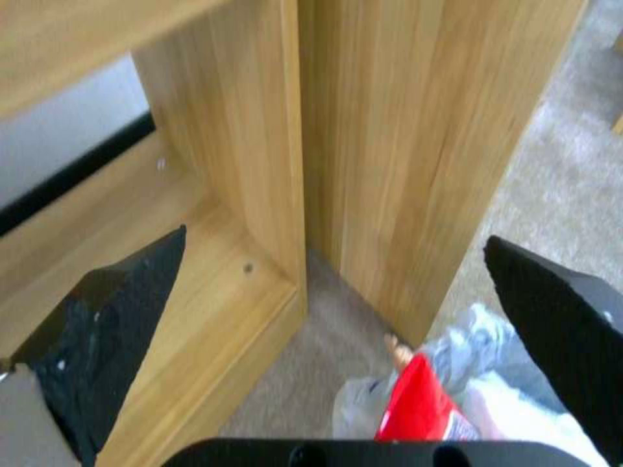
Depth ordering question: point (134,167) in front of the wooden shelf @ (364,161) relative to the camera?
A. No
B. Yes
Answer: A
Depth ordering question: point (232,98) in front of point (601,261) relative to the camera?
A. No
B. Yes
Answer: B
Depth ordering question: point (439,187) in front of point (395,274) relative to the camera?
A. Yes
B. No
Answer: A
